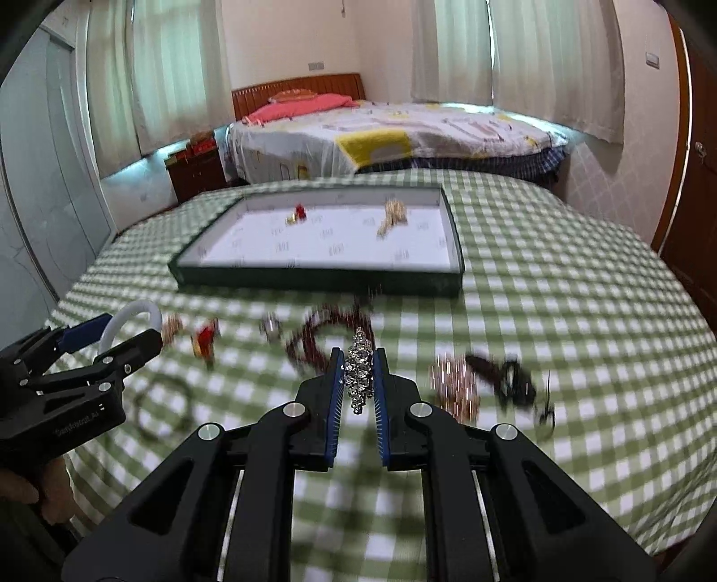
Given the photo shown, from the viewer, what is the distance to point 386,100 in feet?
7.321

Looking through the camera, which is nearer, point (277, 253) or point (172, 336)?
point (172, 336)

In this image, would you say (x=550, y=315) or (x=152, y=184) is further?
(x=152, y=184)

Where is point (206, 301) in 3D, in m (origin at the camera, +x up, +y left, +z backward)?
(-0.014, 0.167, -0.272)

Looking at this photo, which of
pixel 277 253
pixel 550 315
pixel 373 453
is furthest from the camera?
pixel 277 253

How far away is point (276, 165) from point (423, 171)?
2.253 feet

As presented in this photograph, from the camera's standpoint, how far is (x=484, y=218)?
364 millimetres

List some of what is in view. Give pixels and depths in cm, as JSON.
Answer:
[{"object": "green-and-white checked tablecloth", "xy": [560, 314], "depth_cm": 21.4}]

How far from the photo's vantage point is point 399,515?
115mm

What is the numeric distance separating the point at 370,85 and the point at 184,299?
115.55 inches

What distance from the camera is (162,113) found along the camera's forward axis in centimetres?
153.1

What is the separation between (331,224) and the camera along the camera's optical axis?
0.374 m

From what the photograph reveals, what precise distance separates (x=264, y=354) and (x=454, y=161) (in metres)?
0.834

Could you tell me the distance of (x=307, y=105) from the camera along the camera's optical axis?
1837 mm

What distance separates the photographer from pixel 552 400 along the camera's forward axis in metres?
0.153

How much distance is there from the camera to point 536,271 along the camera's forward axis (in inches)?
10.41

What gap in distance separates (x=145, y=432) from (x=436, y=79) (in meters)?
2.314

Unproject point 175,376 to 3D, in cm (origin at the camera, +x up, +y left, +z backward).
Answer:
(-7.7, 16.1, -19.7)
